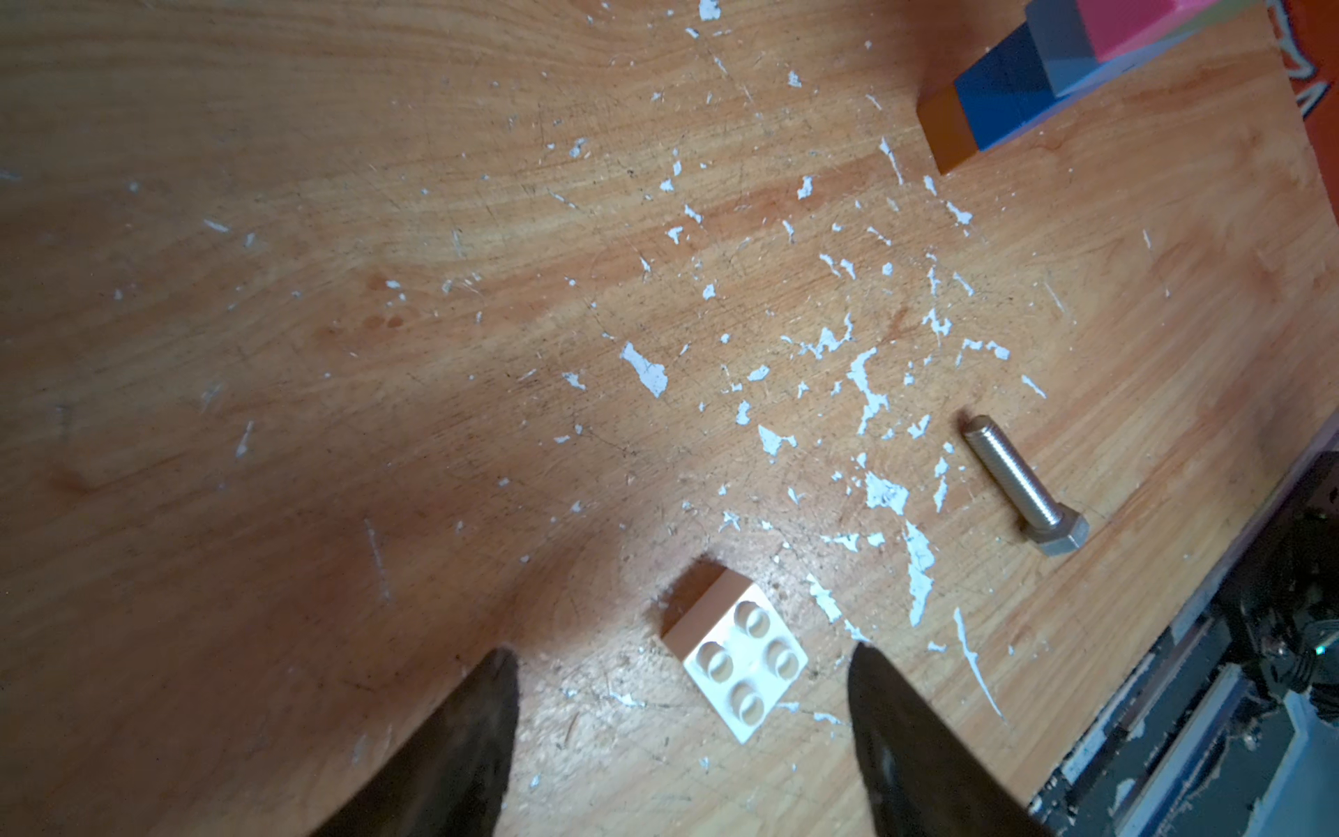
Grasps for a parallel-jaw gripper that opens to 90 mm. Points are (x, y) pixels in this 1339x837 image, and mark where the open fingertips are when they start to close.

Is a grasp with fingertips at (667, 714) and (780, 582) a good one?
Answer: Yes

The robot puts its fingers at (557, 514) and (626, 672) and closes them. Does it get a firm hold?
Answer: No

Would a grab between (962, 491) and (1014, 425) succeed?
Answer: Yes

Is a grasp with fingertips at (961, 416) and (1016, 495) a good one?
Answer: No

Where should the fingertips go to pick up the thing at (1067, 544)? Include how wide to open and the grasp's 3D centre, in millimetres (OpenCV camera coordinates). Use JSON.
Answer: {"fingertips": [[990, 523], [1036, 460]], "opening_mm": 43, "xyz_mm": [154, 37, 214]}

